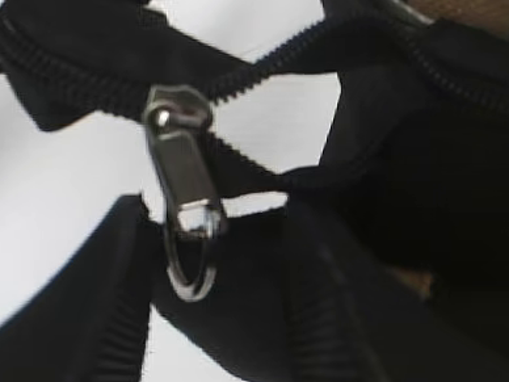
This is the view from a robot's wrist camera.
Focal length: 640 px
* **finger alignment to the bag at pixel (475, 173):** right: 0.050 m and up: 0.011 m
